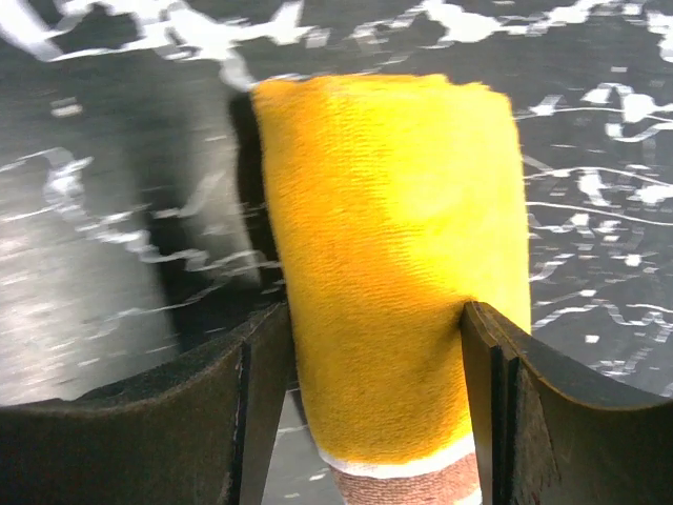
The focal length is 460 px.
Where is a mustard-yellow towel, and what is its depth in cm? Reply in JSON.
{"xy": [394, 173], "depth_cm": 12.6}
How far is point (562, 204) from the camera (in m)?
0.217
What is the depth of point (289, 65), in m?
0.152
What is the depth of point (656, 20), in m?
0.226
